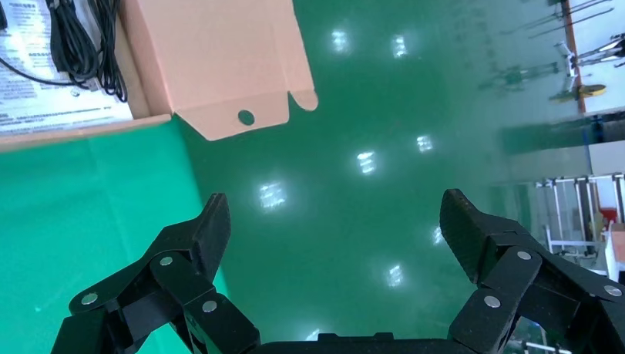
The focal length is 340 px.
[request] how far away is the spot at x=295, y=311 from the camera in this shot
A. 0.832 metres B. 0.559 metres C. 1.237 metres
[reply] B.
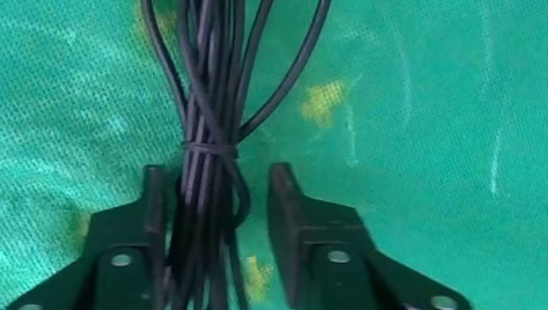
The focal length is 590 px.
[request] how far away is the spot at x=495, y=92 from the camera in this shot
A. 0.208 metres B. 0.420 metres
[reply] A.
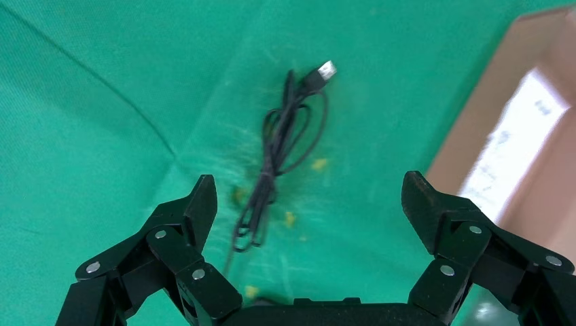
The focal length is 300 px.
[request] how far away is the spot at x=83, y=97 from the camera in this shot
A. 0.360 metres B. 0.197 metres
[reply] B.
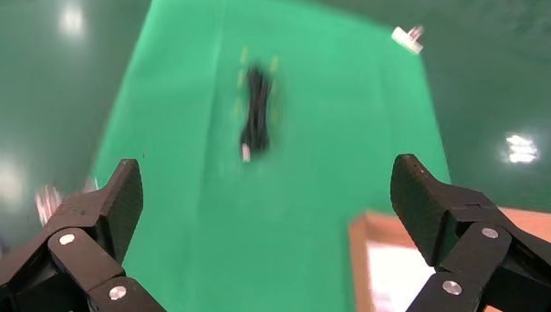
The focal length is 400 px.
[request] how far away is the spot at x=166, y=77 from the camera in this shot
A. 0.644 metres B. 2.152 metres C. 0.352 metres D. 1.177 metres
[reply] A.
